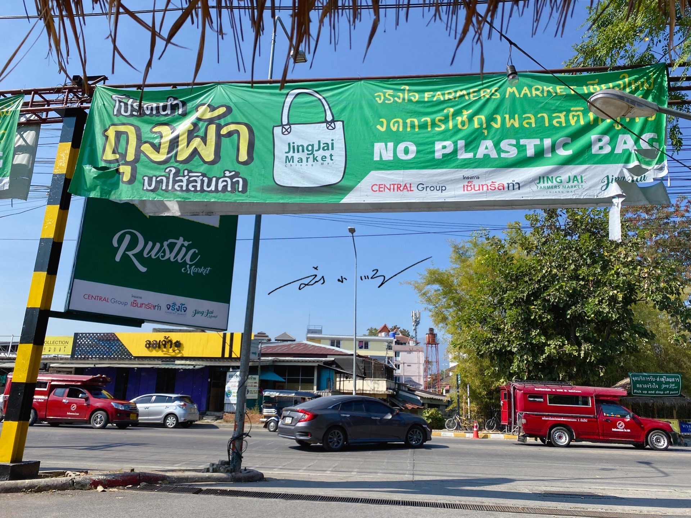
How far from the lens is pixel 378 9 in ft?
8.93

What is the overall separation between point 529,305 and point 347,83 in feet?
65.2

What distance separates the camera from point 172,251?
27.4ft

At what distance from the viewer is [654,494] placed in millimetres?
8469

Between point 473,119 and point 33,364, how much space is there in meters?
7.07

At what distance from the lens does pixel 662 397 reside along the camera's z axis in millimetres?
25578

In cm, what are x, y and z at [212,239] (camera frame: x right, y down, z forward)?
(-228, -33, 880)

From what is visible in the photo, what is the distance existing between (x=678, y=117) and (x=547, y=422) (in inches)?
584

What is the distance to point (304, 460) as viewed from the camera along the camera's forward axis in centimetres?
1169

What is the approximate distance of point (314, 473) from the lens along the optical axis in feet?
31.9

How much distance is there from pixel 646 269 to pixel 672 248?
19.9 feet

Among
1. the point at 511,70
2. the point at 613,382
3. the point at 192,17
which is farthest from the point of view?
the point at 613,382

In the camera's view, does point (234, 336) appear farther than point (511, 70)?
Yes

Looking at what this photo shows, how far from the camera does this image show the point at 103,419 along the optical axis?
778 inches

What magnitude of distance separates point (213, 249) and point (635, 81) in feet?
22.3

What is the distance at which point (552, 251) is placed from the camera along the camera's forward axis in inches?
974

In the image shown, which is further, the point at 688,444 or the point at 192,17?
the point at 688,444

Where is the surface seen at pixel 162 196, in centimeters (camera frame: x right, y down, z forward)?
(-253, -87, 711)

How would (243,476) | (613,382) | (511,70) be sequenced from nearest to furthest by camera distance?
(511,70) → (243,476) → (613,382)

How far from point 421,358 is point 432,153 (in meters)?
75.3

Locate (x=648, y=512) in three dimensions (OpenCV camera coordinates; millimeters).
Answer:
(4029, 3374, 6805)

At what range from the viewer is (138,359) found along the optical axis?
3194 centimetres
